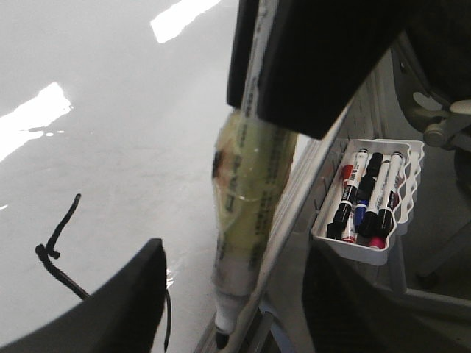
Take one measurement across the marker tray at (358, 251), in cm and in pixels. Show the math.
Actual size ≈ 12.5 cm
Edges: (334, 178), (412, 212)
Apparent size = sqrt((412 - 334)^2 + (212 - 178)^2) = 85 px
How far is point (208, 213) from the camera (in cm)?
24.3
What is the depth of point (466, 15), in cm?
66.1
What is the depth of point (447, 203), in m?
1.237
